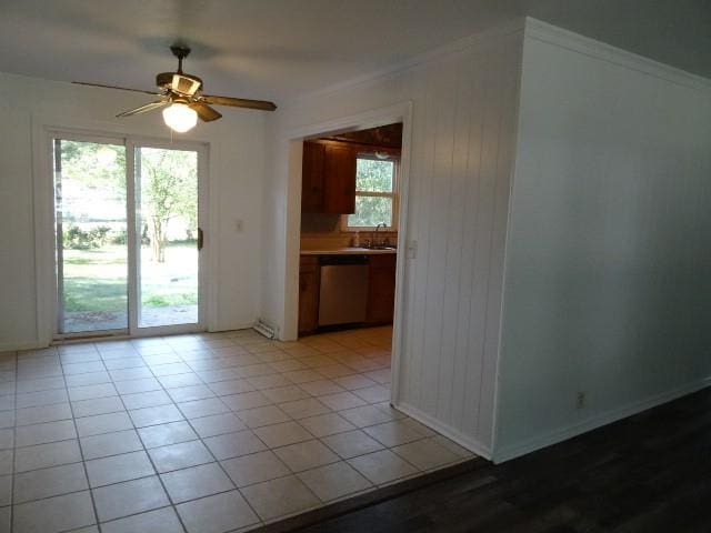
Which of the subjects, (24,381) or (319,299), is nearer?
(24,381)

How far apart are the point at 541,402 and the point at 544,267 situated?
81 centimetres

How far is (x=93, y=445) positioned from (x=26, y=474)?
36cm

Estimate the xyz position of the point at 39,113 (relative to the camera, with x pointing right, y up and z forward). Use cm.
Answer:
(-274, 132, 434)

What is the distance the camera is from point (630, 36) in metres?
2.71

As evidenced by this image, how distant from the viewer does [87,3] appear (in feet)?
8.36

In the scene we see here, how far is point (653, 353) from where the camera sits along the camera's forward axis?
3.62m

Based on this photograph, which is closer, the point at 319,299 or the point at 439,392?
the point at 439,392

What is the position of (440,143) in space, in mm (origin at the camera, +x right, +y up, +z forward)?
(519, 750, 3062)

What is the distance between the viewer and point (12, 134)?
426 cm

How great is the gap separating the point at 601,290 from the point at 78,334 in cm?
457

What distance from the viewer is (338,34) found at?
2.87 meters

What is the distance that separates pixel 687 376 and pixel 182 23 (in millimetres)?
4361

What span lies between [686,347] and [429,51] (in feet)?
9.76

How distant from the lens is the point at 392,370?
3490 millimetres

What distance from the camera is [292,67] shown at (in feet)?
11.7

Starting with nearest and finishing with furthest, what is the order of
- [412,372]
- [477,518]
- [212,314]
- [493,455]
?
[477,518], [493,455], [412,372], [212,314]

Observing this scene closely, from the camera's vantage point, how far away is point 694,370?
400cm

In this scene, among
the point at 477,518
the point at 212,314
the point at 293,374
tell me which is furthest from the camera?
the point at 212,314

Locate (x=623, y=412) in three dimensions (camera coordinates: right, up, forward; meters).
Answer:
(1.86, -1.01, 3.47)

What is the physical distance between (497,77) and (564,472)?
2165mm

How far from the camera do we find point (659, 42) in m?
2.81

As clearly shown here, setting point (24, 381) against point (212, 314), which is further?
point (212, 314)
